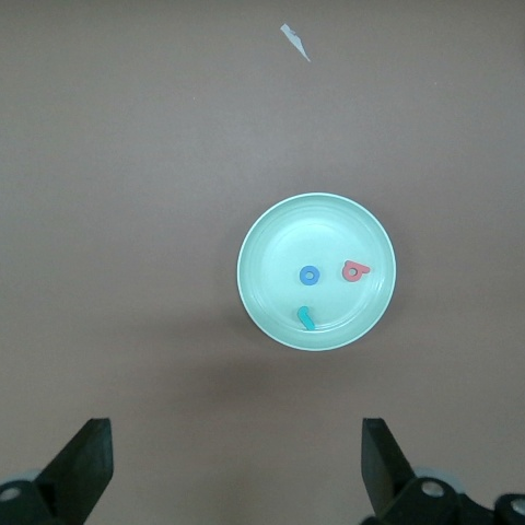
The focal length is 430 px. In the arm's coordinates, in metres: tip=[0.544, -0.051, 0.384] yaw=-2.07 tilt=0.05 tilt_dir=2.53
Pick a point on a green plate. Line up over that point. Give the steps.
Green plate: at (311, 303)
Going straight down, the gripper lands at: (258, 274)
Error right in the picture ~ 0.066 m
Error up in the picture ~ -0.040 m
Picture right, in the arm's axes = (cos(yaw), sin(yaw)) = (cos(-2.07), sin(-2.07)) = (-0.479, -0.878)
Picture up, in the arm's axes = (-sin(yaw), cos(yaw)) = (0.878, -0.479)
Move = error right * picture right + error up * picture up = 0.066 * (-0.479, -0.878) + (-0.040) * (0.878, -0.479) = (-0.067, -0.039) m
New position = tip + move = (0.544, -0.051) + (-0.067, -0.039) = (0.477, -0.090) m
Length of the move = sqrt((-0.067)**2 + (-0.039)**2) = 0.078 m
Lined up before moving (within 0.02 m)? 0.078 >= 0.02, so no
